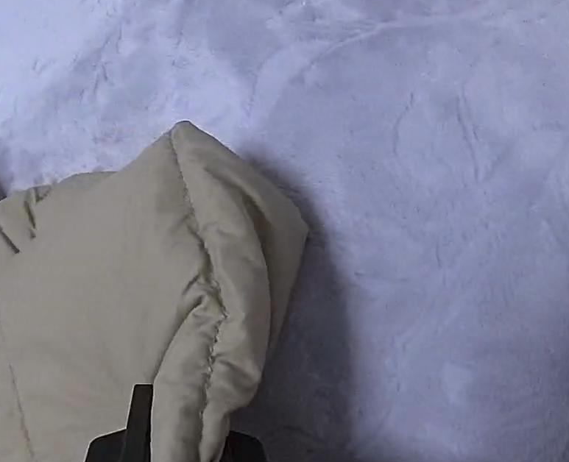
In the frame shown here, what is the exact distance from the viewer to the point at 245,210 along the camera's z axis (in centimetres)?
12.4

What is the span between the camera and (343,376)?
0.417 ft

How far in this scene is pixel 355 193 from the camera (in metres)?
0.141

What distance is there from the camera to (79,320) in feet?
0.460

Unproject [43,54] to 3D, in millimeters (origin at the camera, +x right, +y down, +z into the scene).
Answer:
(-169, -138, 284)

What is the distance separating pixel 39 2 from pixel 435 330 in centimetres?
44.4

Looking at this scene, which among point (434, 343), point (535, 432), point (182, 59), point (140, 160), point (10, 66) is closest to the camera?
point (535, 432)

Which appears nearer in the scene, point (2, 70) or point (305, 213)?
point (305, 213)

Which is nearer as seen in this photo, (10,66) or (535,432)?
(535,432)

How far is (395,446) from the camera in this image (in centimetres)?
11.3

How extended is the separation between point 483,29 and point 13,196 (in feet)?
0.737

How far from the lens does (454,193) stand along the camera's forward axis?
12.4 cm

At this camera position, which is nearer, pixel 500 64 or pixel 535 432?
pixel 535 432

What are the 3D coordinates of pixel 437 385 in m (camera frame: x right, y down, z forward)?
(0.043, 0.040, 0.113)

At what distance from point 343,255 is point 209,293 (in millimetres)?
47

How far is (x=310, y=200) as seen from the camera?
14.8cm

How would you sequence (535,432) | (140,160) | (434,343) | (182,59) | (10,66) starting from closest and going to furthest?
1. (535,432)
2. (434,343)
3. (140,160)
4. (182,59)
5. (10,66)

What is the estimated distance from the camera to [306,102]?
158 mm

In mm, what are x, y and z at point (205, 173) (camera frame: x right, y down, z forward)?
(-22, -16, 126)

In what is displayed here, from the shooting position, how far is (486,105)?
12.1 centimetres

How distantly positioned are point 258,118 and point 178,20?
0.086 metres

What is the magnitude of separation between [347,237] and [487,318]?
0.161ft

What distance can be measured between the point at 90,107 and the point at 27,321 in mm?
127
